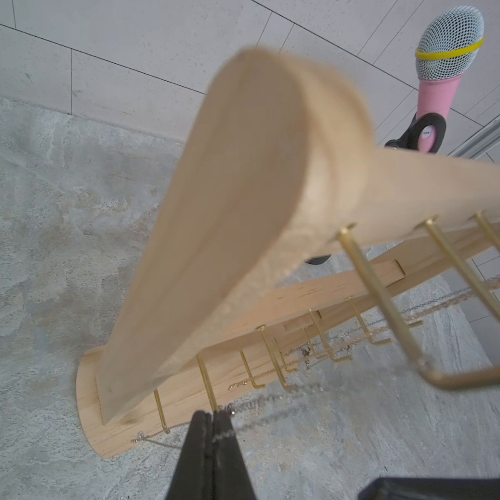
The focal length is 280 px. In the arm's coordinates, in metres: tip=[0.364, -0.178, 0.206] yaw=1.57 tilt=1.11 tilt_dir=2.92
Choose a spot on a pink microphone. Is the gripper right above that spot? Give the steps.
Pink microphone: at (451, 40)
Spot straight below the gripper: (125, 447)
Offset right in the image ≈ 0.196 m
Offset up in the image ≈ 0.284 m
Image right, in the arm's axes = (cos(yaw), sin(yaw)) = (cos(1.57), sin(1.57)) = (0.001, 1.000)
Image up, in the arm's axes = (-sin(yaw), cos(yaw)) = (-1.000, 0.001)
Move = offset right × image right + offset up × image up = 0.196 × (0.001, 1.000) + 0.284 × (-1.000, 0.001) = (-0.284, 0.196) m
New position = tip + move = (0.364, -0.178) + (-0.284, 0.196) = (0.080, 0.018) m
Length of the move = √((-0.284)² + 0.196²) = 0.345 m
Lined up (within 0.02 m)? 0.345 ≥ 0.02, so no
